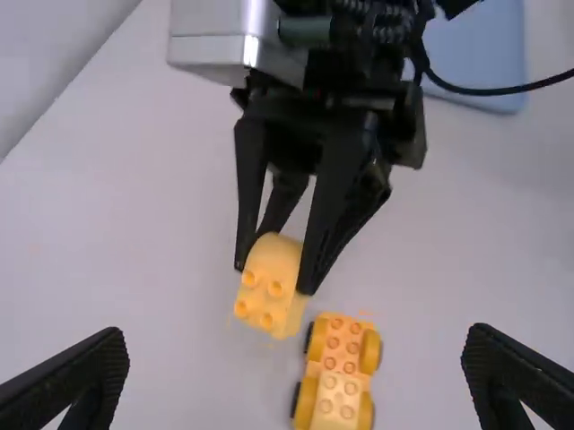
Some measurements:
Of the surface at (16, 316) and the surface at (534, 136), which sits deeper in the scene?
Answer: The surface at (534, 136)
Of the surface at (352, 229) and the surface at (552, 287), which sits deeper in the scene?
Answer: The surface at (552, 287)
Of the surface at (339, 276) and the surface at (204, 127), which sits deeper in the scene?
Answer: The surface at (204, 127)
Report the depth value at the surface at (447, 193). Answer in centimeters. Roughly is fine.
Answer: 38 centimeters
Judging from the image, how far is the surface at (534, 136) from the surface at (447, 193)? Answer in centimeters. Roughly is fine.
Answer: 16 centimeters
